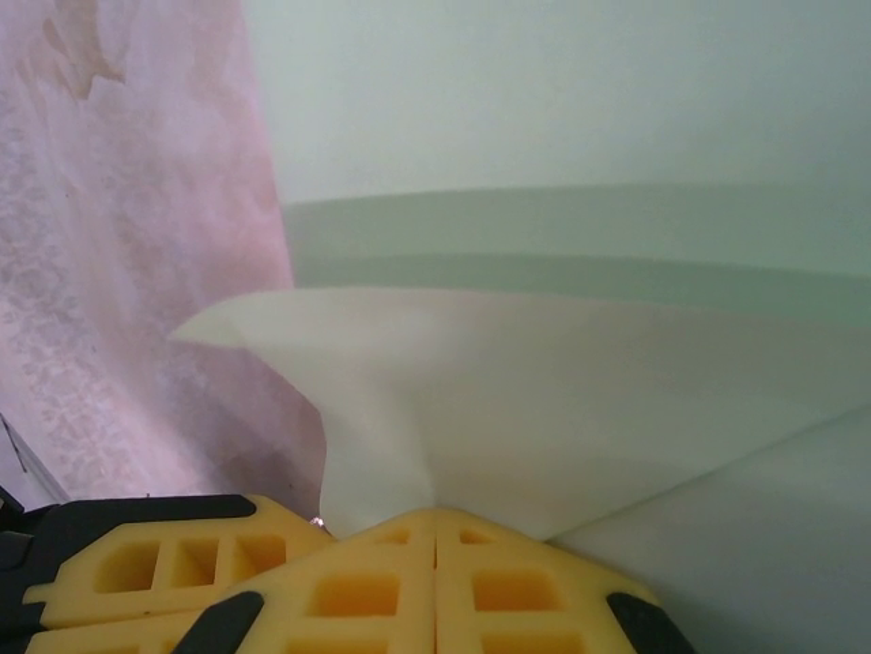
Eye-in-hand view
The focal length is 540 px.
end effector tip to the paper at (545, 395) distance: 4.1 cm
